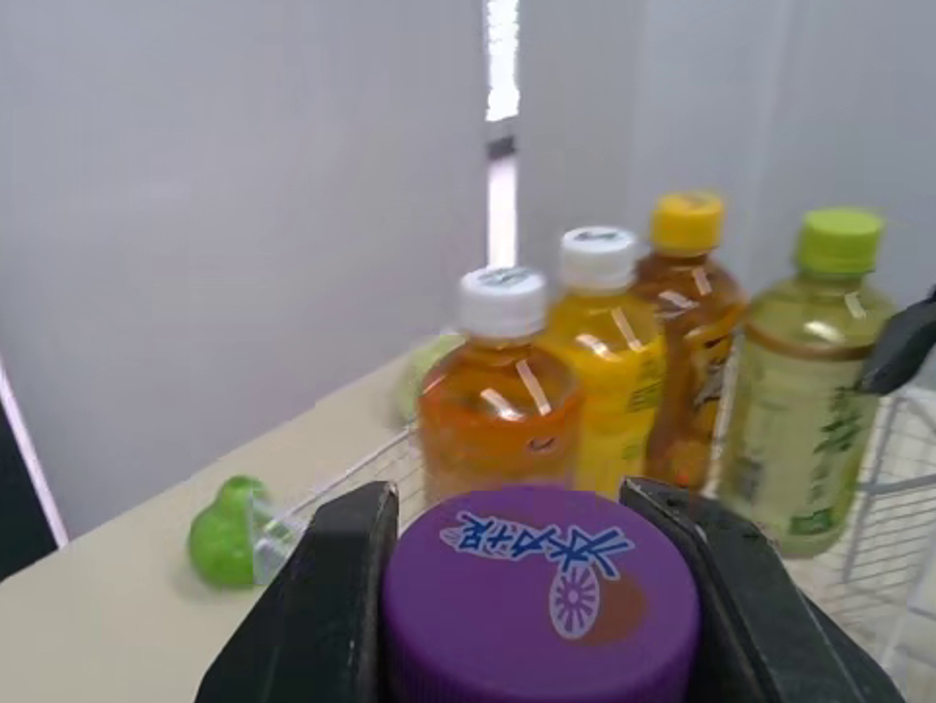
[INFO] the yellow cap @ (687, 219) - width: 2.9 cm.
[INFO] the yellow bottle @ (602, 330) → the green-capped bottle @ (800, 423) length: 9.3 cm.
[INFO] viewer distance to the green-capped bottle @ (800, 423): 31.3 cm.
